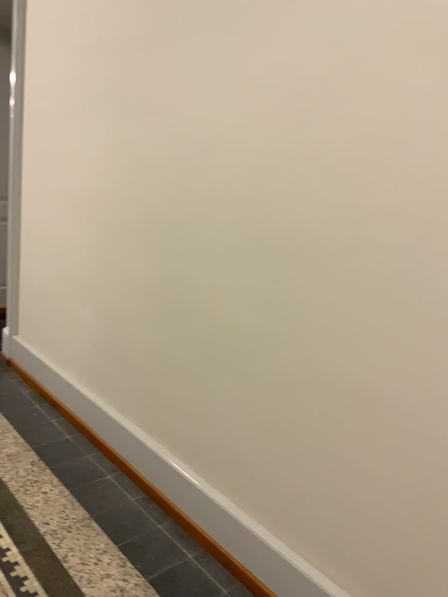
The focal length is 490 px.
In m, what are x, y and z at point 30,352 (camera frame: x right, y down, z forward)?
(-1.25, 0.39, 3.22)

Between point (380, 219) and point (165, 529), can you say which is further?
point (165, 529)

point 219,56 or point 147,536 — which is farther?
point 147,536

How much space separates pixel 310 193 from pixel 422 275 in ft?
1.42

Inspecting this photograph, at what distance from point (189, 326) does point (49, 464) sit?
0.99 m

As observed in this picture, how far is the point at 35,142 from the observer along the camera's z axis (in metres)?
2.99

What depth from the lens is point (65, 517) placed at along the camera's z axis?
1.97 m

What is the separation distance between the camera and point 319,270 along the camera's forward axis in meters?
1.51

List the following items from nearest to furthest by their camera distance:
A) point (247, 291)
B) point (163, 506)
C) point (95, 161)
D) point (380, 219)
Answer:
point (380, 219) < point (247, 291) < point (163, 506) < point (95, 161)

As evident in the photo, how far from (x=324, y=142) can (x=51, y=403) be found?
2188 mm

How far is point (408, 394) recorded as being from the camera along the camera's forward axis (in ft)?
4.32

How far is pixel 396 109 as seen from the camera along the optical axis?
1284 mm

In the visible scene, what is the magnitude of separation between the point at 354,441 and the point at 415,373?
296mm

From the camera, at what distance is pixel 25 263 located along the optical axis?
3262 mm

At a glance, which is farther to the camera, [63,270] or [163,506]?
[63,270]

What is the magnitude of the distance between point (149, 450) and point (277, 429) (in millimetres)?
773

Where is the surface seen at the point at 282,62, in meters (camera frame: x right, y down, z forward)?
(0.19, -0.72, 1.55)

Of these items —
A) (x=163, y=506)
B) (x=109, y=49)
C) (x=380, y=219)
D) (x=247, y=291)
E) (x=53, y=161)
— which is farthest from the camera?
(x=53, y=161)

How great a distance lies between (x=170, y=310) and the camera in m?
2.08

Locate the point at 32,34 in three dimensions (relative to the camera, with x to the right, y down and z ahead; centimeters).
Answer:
(-113, -152, 293)

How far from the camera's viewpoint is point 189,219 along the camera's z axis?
1.95 m

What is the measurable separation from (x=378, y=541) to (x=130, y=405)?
131cm

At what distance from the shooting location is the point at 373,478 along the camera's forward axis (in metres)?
1.41
